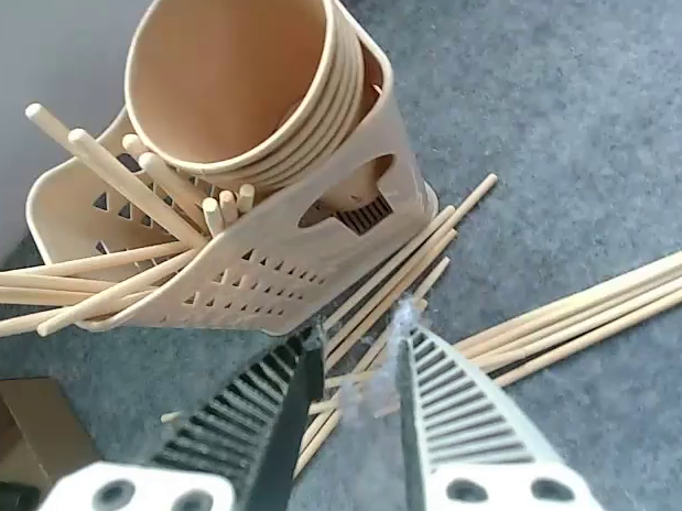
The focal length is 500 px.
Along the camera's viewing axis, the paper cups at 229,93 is 19.9 cm out.
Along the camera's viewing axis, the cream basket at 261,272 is 22.5 cm out.
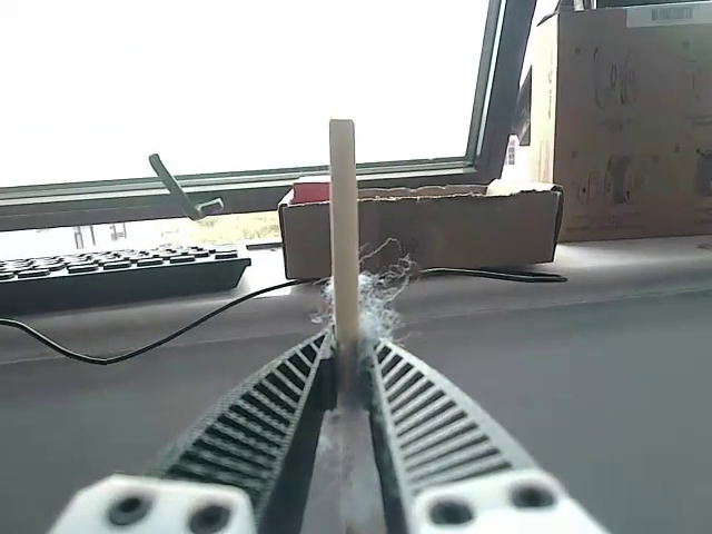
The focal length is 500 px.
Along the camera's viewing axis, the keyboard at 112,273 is 31.2 cm out.
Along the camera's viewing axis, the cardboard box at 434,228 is 32.6 cm out.
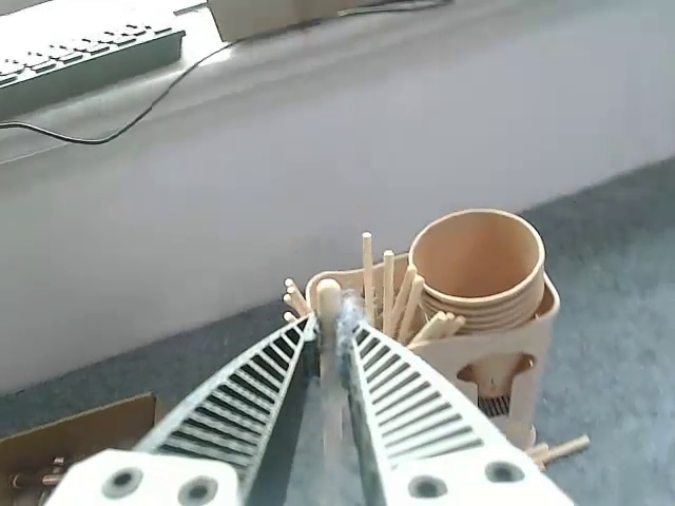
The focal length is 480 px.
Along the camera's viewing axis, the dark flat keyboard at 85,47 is 34.3 cm out.
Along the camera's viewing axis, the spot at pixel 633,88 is 52.5 cm out.
